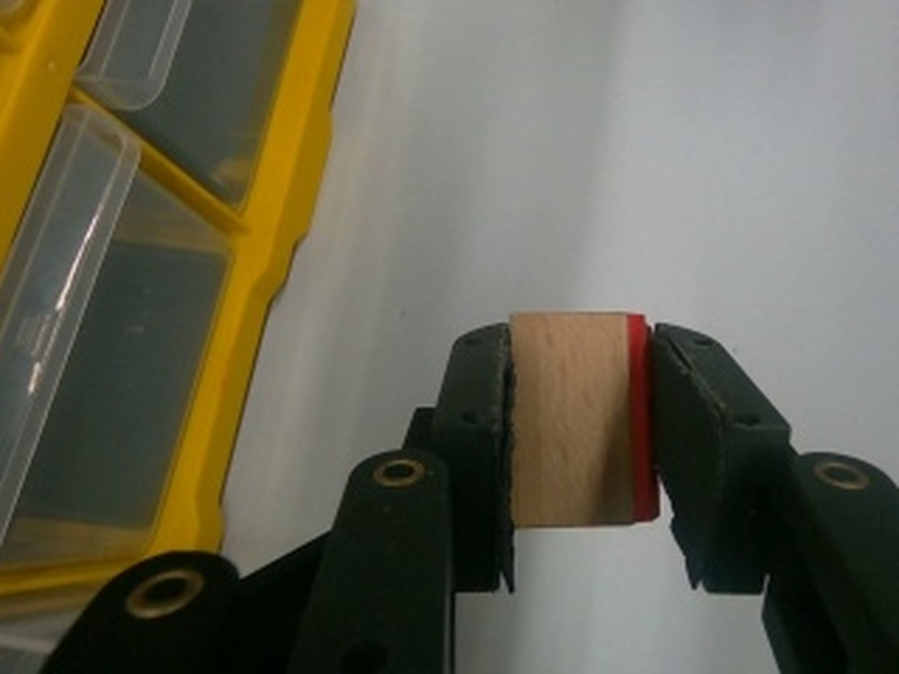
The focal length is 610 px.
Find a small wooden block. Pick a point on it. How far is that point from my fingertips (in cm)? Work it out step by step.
Where the fingertips would meet: pixel (580, 377), depth ≈ 11.4 cm
Small wooden block: pixel (580, 476), depth ≈ 8.5 cm
Forward = object depth - fingertip depth = 8.5 - 11.4 = -2.9 cm
Right of the fingertips ≈ -0.2 cm
Down from the fingertips ≈ 1.2 cm
Straight-line distance = √(forward² + right² + down²) = √((-2.9)² + (-0.2)² + 1.2²) = 3.1 cm
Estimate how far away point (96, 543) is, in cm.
18.1
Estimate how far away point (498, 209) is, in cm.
25.0
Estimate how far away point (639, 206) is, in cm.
24.3
